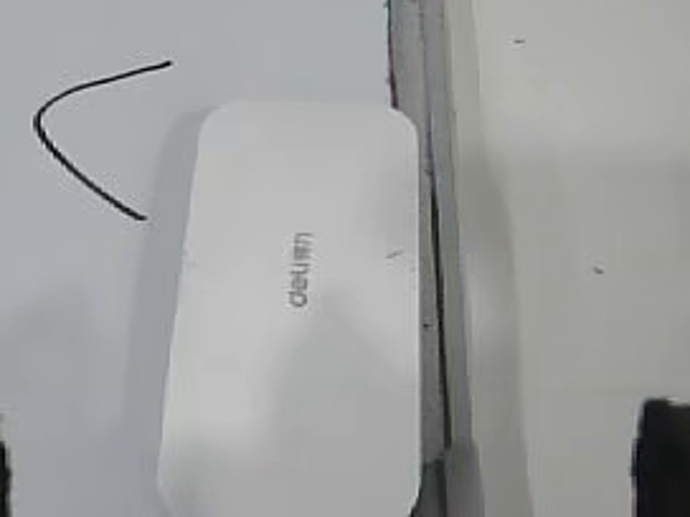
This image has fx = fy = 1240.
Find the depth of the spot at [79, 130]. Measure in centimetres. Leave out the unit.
38.2
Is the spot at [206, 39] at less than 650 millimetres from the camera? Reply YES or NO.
YES
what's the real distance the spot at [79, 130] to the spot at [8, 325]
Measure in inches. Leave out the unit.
2.8
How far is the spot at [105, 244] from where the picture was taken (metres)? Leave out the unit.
0.358
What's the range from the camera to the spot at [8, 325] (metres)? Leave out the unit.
0.342
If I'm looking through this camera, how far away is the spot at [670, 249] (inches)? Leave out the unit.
14.6
